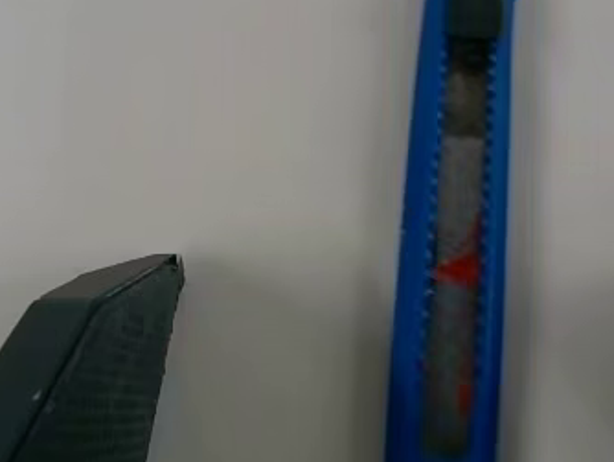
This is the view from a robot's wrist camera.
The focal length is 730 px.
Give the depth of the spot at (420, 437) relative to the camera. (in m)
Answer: about 0.091 m
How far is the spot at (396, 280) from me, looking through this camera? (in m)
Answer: about 0.101 m
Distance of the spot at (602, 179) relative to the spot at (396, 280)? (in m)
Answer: about 0.036 m
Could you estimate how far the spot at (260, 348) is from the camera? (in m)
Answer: about 0.104 m
